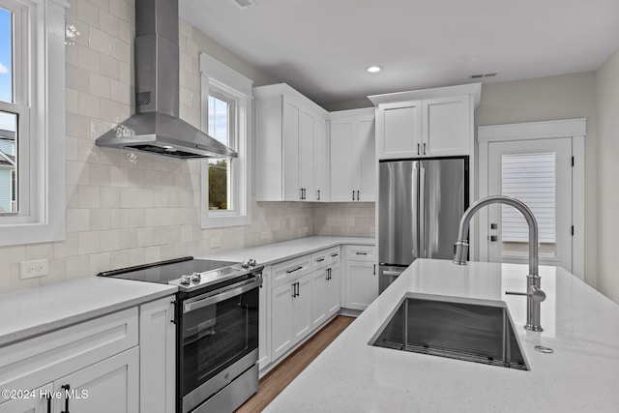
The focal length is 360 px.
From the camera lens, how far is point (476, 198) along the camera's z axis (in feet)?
14.4

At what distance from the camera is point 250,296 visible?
8.13 feet

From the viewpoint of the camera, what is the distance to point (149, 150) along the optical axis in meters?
2.37

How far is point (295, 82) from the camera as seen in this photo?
4301 mm

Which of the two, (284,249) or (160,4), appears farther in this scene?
(284,249)

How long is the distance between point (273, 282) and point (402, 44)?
238 cm

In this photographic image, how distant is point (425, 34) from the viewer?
120 inches

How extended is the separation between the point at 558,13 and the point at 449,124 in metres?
1.29

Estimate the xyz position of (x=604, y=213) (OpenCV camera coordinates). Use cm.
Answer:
(297, 7, 365)

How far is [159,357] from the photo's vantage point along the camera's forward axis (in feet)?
5.92

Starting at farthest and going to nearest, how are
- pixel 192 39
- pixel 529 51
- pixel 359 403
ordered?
pixel 529 51 > pixel 192 39 > pixel 359 403

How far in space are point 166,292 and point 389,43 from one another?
2.76m

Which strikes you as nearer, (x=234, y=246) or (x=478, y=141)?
(x=234, y=246)

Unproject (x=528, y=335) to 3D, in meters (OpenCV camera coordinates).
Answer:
(0.68, 0.40, 1.13)

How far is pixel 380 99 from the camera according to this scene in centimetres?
409

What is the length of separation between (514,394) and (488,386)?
5 cm

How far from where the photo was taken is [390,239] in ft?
13.1

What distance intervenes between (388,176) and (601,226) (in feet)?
7.33

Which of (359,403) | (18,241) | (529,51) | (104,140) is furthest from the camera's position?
(529,51)

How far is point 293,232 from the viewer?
14.9 feet

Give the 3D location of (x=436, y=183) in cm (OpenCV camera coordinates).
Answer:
(133, -24, 378)

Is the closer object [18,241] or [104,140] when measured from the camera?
[18,241]

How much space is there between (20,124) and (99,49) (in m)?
0.64
